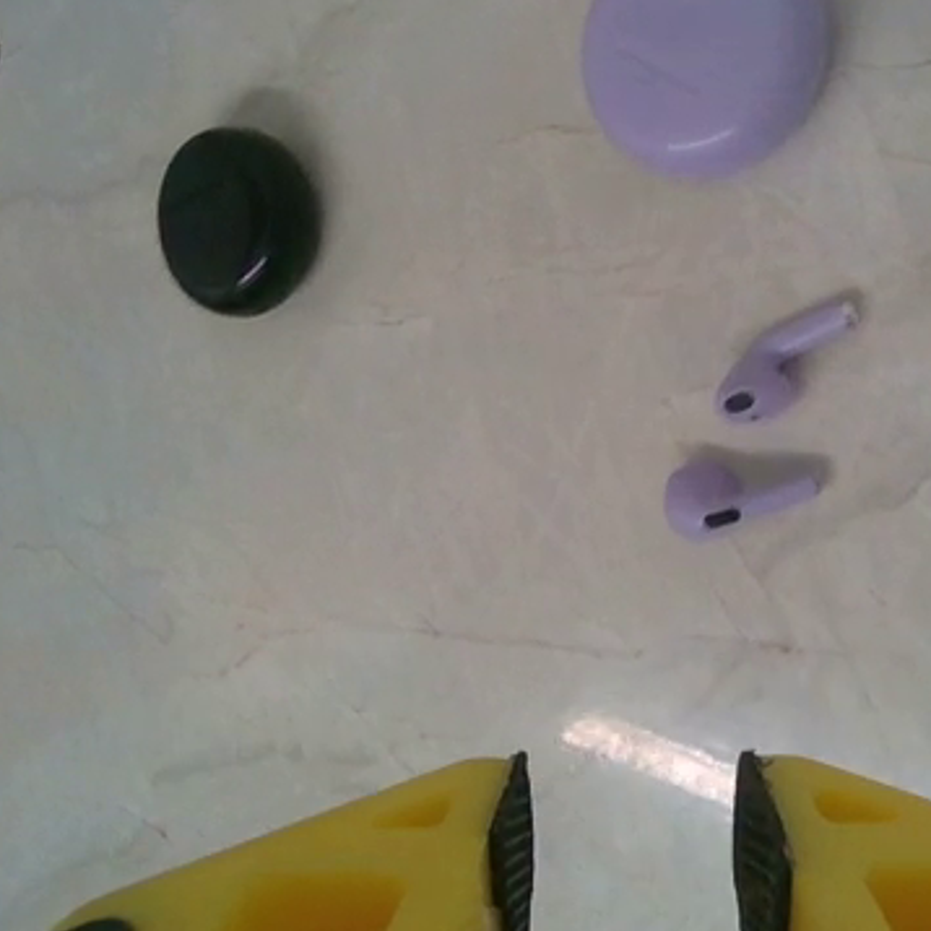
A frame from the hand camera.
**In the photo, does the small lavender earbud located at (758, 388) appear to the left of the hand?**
No.

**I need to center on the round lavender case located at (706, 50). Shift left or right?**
Right.

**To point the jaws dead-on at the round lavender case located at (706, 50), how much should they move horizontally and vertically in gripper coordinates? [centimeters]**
Right: 1.5cm and up: 5.1cm.

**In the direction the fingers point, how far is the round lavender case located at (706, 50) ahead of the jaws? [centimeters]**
13.1cm.

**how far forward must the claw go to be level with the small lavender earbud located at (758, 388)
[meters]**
0.112m.

